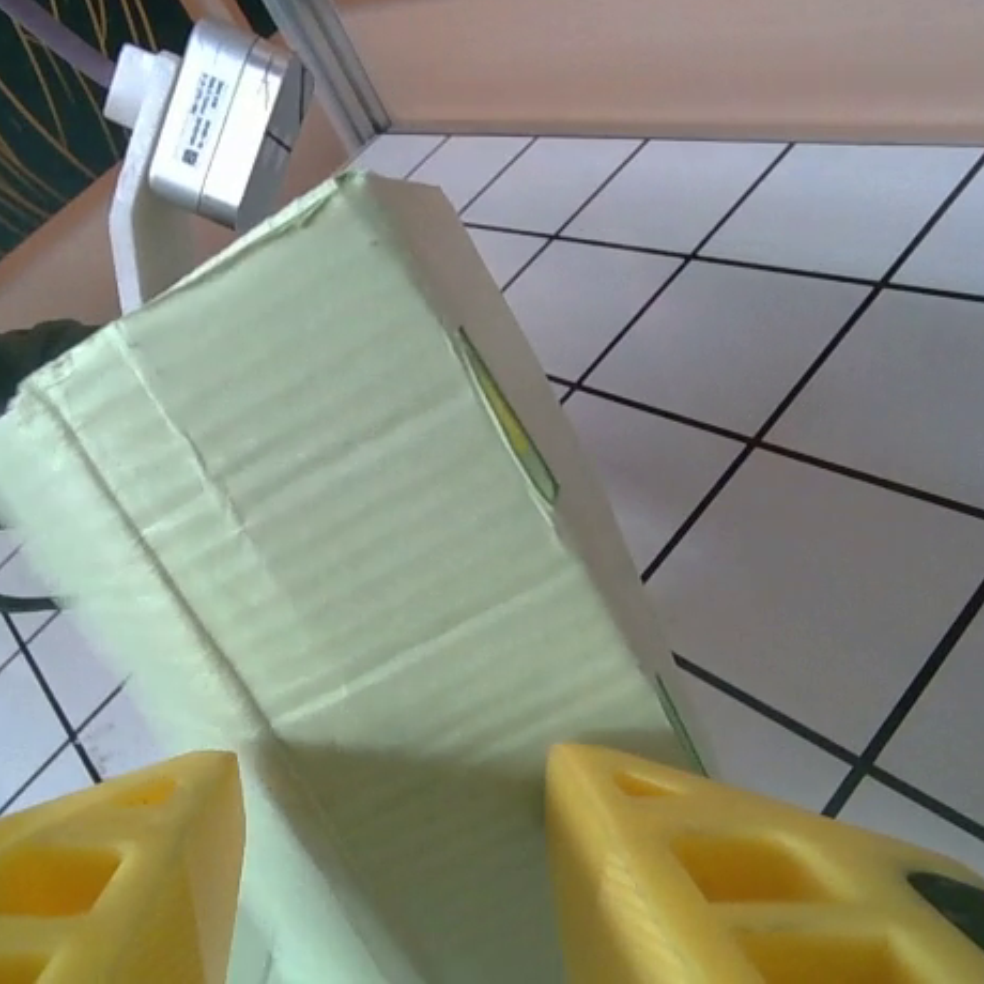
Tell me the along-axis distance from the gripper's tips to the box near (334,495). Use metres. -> 0.009 m
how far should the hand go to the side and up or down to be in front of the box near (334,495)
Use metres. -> Left by 0.006 m and up by 0.032 m
